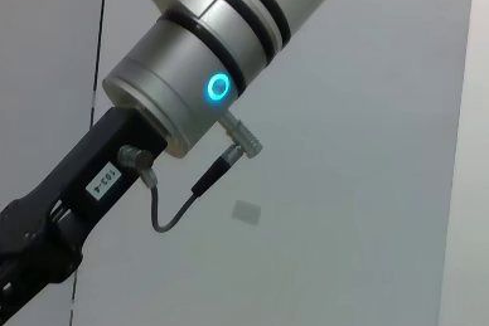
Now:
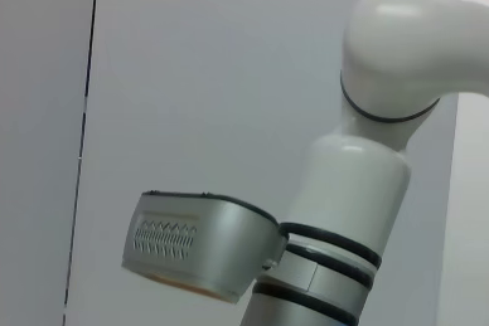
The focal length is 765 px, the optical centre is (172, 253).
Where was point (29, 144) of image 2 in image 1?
[38, 136]
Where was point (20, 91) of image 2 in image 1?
[29, 84]
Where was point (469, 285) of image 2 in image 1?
[479, 281]
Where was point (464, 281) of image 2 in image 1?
[474, 277]
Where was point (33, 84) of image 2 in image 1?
[42, 78]
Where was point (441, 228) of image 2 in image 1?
[444, 220]
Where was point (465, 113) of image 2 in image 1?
[476, 110]
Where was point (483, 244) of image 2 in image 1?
out of view
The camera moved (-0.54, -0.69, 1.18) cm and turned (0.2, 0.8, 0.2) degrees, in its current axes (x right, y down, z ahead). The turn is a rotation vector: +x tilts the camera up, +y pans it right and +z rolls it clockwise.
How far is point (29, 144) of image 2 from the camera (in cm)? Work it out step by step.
In image 1: (38, 136)
Lens distortion: small
Without the rotation = (38, 136) rotated by (-0.2, -0.8, -0.2) degrees = (27, 139)
Disparity in y = 139 - 144 = -5 px, too small to triangulate
Estimated depth ~ 77.8 cm
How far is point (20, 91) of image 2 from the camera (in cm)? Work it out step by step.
In image 1: (29, 84)
Lens distortion: small
Without the rotation = (29, 84) rotated by (-0.2, -0.8, -0.2) degrees = (17, 87)
Disparity in y = 87 - 91 = -4 px, too small to triangulate
Estimated depth ~ 75.7 cm
